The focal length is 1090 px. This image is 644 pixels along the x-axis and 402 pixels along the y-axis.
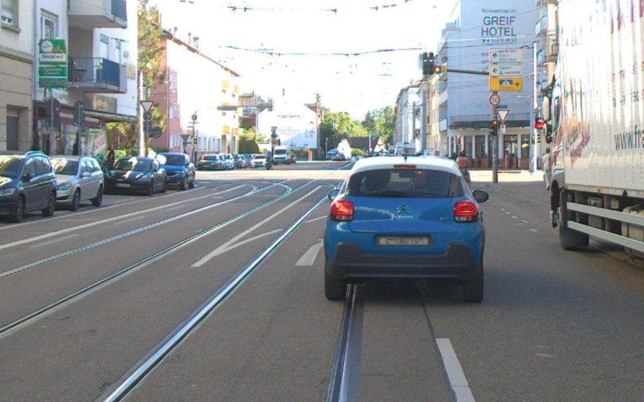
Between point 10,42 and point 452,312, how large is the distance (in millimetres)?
30263

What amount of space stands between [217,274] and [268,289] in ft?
6.02

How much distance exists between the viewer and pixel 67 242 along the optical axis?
1994 cm

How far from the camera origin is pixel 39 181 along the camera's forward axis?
28415 mm

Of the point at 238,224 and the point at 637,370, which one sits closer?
the point at 637,370

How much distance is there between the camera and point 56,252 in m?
17.7

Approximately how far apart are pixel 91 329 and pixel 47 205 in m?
19.8

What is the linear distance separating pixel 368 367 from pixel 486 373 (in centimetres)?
87

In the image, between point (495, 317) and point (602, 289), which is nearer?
point (495, 317)

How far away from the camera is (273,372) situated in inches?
314

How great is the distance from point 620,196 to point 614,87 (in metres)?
1.31

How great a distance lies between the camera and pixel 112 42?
5242 centimetres

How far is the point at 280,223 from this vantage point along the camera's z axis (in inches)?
952

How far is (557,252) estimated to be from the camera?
17.8 metres

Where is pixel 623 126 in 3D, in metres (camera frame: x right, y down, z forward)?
(3.62, -0.85, 12.81)

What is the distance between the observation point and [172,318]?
34.7 feet

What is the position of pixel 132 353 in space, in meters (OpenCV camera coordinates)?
(-1.48, 1.13, 8.73)

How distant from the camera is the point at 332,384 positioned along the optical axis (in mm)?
7509

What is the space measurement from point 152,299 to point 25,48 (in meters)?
29.7

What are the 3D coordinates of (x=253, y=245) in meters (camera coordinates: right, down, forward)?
(-1.15, 0.71, 18.74)

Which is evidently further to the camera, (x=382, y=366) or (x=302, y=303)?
(x=302, y=303)

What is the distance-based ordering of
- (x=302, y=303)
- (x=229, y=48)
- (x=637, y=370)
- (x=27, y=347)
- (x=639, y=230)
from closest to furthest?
(x=637, y=370) → (x=27, y=347) → (x=302, y=303) → (x=639, y=230) → (x=229, y=48)

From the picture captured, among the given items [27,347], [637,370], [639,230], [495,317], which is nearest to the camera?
[637,370]
